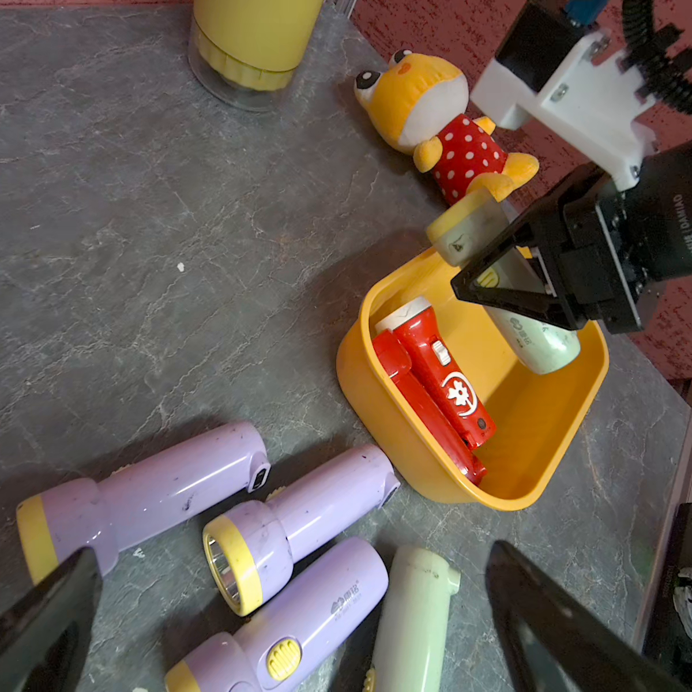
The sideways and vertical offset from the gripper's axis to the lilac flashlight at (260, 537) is 1.6 cm to the left and 8.1 cm down.
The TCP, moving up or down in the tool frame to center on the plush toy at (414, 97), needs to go 12.0 cm up.
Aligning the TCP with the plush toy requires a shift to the right.
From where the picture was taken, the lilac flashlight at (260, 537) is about 19.4 cm away.
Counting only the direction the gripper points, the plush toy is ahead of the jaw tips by 41.1 cm.
